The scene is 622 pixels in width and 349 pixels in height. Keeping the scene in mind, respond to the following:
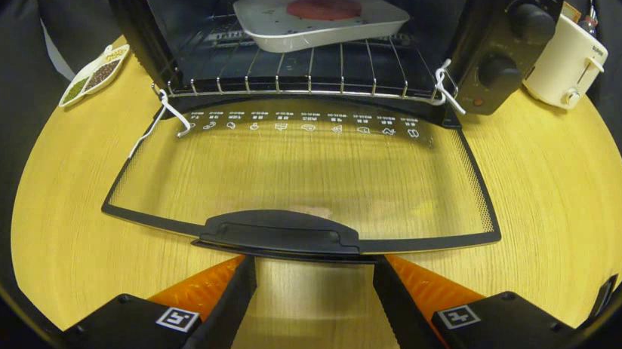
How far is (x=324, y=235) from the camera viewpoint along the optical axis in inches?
5.00

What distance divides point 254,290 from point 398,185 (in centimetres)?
13.7

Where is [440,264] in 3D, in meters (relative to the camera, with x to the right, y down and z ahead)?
(0.096, 0.079, 0.152)

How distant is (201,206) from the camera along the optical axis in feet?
0.573

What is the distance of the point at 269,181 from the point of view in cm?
18.5

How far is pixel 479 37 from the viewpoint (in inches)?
4.49

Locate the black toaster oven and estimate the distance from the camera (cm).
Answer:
(493, 33), 10.5 cm

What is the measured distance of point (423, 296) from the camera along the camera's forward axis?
0.291ft

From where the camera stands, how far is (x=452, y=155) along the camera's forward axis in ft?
0.636

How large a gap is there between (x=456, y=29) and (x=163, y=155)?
0.913ft

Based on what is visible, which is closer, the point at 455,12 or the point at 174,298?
the point at 174,298

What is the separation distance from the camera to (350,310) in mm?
141

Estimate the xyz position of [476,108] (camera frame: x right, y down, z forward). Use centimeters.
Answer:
(16.1, -7.1, 18.7)

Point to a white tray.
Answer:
(319,22)

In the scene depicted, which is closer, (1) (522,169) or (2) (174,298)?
(2) (174,298)

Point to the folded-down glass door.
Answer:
[312, 176]

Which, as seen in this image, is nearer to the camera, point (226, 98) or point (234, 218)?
point (234, 218)

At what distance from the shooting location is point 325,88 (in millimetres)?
187

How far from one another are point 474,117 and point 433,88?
0.334 feet

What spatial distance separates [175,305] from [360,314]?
0.389 feet
